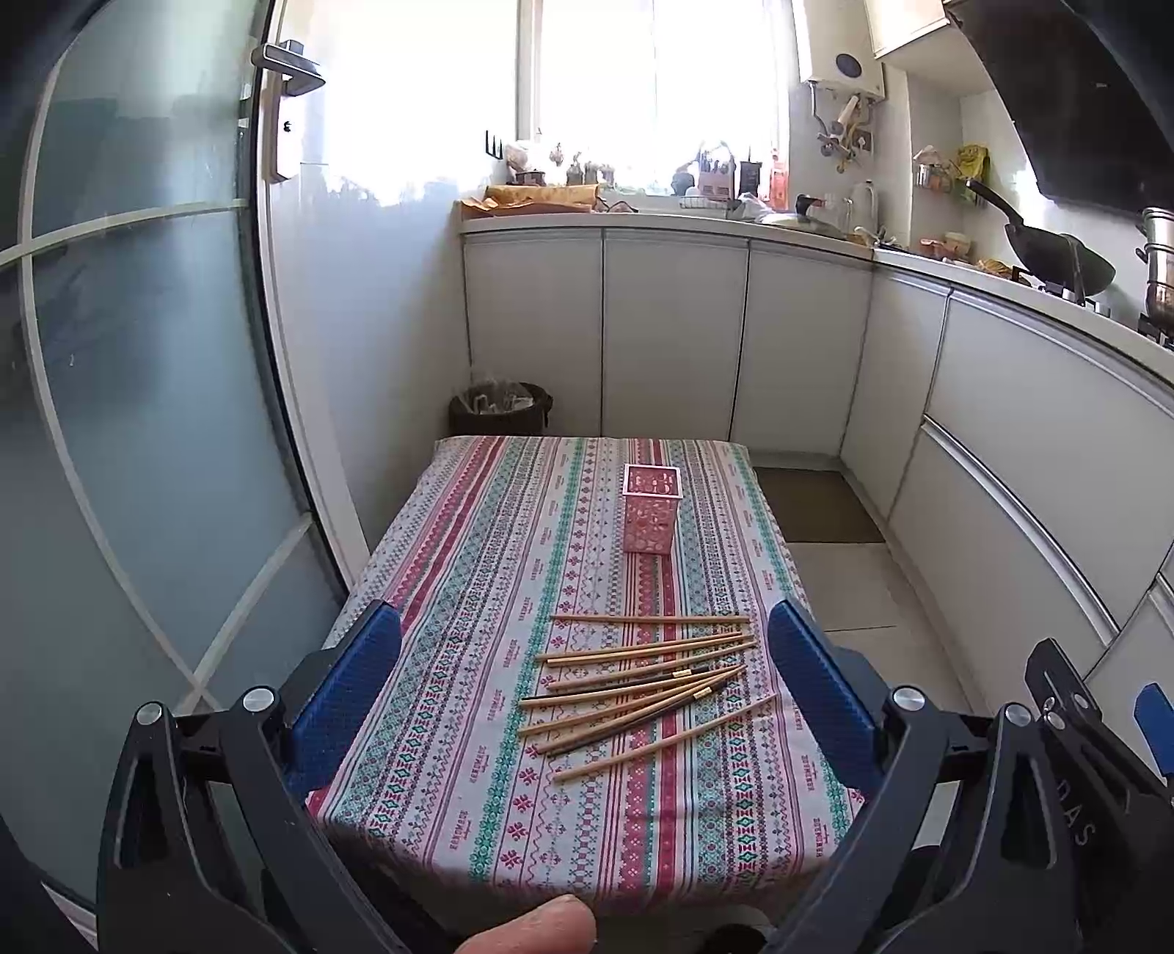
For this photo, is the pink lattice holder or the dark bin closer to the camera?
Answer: The pink lattice holder
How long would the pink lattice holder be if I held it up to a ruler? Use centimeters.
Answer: About 12.1 centimeters
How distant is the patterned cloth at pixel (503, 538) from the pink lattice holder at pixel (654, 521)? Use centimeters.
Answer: About 21.8 centimeters
